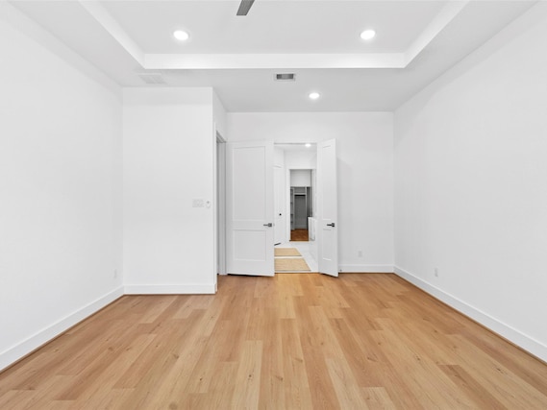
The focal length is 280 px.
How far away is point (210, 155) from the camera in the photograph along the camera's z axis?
12.7 feet

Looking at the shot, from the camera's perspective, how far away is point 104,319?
3039 millimetres

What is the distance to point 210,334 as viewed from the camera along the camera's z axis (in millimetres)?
2648

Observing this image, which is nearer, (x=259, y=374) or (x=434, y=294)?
(x=259, y=374)

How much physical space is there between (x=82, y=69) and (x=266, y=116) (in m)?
2.80

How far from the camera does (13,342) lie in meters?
2.22

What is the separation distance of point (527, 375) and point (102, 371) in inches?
121

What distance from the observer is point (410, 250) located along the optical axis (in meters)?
4.36

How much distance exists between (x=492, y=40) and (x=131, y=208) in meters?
4.49

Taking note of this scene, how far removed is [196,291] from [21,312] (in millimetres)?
1847

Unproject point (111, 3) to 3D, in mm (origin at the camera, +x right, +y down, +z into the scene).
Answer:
(-1407, -1762, 2474)

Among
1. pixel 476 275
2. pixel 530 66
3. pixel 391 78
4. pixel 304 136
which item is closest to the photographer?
pixel 530 66

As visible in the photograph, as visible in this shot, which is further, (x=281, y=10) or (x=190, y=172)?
(x=190, y=172)

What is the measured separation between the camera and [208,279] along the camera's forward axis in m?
3.85

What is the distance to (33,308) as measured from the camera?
2411 mm

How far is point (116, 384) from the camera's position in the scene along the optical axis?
1.93 meters

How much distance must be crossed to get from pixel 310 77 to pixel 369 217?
8.70 ft

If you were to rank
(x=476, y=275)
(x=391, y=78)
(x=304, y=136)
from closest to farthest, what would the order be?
(x=476, y=275), (x=391, y=78), (x=304, y=136)

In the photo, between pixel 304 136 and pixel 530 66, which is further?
pixel 304 136

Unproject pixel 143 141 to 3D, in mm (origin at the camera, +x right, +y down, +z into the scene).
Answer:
(-1763, -864, 3853)

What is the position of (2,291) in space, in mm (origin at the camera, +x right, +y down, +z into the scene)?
(-2041, 652, 2146)

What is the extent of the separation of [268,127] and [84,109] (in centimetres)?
283

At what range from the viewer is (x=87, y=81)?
3.11 metres
